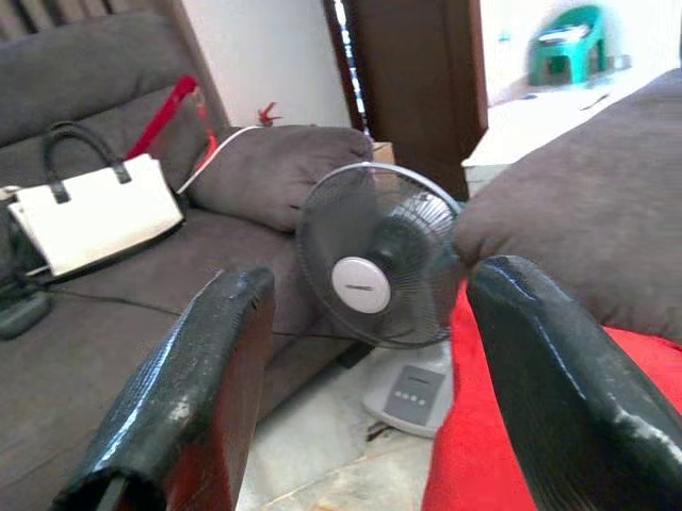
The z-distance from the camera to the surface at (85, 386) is 67 centimetres.
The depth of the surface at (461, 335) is 47 centimetres.
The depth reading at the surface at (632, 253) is 39 centimetres.
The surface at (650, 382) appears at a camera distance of 6 centimetres.
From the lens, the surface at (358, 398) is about 101 centimetres away.
